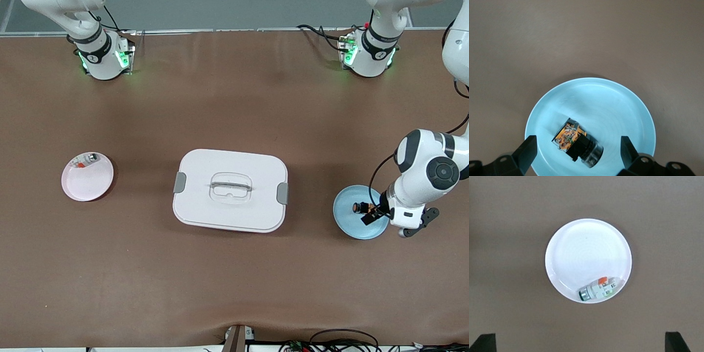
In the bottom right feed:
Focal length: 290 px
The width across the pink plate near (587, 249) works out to 18 cm.
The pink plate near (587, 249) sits 62 cm from the camera.
